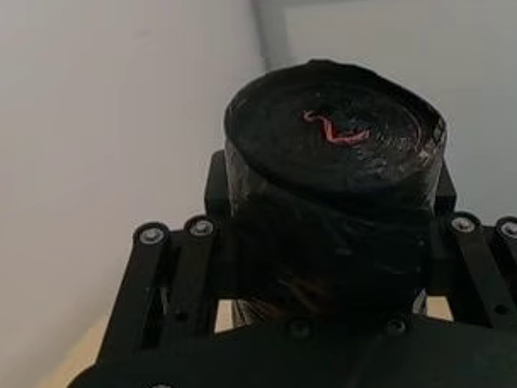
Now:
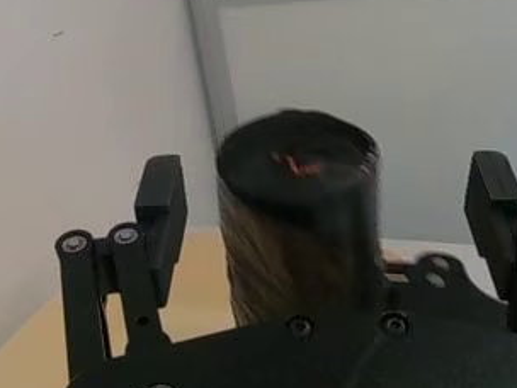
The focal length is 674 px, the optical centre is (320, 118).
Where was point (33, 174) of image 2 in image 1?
[117, 164]
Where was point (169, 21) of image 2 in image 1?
[237, 20]
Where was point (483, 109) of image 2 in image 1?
out of view
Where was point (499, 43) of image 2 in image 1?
out of view
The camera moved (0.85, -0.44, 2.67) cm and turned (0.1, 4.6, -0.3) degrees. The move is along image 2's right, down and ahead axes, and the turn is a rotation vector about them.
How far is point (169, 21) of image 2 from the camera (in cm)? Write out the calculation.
Same point in image 1: (237, 20)
Lens distortion: small
Corrected for the turn = (237, 20) rotated by (-0.1, -4.6, 0.3) degrees = (182, 19)
Disparity in x = 182 − 169 = 13 px
Pixels from centre = 182 − 320 = -138 px
Depth = (focal length × move right − pixels from centre × move ahead) ÷ disparity = (674 × 0.85 − (-138) × 2.67) ÷ 13 = (572.9 − (-368.46)) ÷ 13 = 941.36 ÷ 13 = 72.4 cm
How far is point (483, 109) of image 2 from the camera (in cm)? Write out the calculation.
Same point in image 1: out of view, so can't triangulate
Depth by eye ≈ 71.9 cm
